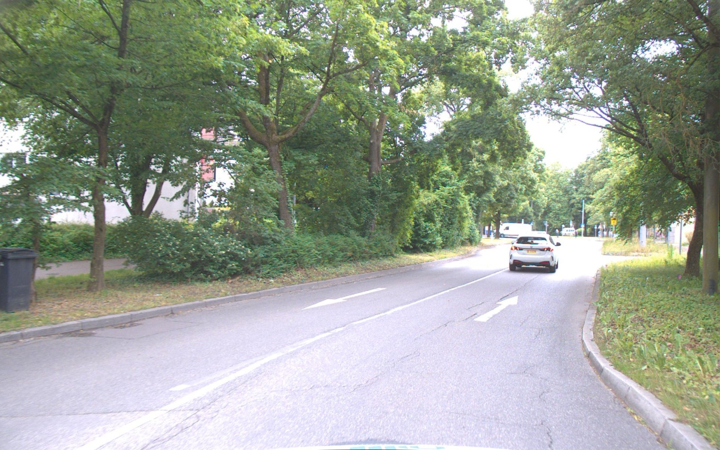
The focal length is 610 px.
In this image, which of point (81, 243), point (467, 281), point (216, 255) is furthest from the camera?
point (81, 243)

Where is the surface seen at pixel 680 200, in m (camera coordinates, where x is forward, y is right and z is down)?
(20.50, 10.64, -0.68)

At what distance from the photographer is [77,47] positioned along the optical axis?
1026cm

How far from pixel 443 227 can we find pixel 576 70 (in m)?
22.1

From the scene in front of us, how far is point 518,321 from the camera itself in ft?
34.5

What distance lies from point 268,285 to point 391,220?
13.7 metres

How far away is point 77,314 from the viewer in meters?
9.46

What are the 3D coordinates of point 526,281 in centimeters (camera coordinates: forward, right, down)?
(1883, 500, 176)

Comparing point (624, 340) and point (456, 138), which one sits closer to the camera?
point (624, 340)

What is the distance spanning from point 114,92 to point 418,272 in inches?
530

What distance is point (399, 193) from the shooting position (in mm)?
25668

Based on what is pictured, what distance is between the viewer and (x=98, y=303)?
412 inches

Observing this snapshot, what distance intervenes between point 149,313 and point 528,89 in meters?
13.1

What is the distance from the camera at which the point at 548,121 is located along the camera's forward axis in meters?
22.5

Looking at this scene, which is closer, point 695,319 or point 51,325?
point 51,325

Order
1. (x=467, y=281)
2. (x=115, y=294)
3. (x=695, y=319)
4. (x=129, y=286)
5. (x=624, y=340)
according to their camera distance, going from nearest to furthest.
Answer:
1. (x=624, y=340)
2. (x=695, y=319)
3. (x=115, y=294)
4. (x=129, y=286)
5. (x=467, y=281)

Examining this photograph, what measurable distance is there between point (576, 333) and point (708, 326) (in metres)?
1.87

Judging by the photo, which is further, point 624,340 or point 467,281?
point 467,281

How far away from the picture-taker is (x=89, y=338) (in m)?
8.31

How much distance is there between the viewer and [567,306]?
12.6m

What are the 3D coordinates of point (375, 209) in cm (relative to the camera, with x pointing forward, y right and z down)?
(2415, 37, -43)

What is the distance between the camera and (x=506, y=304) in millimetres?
12942

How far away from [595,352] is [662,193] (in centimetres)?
1691
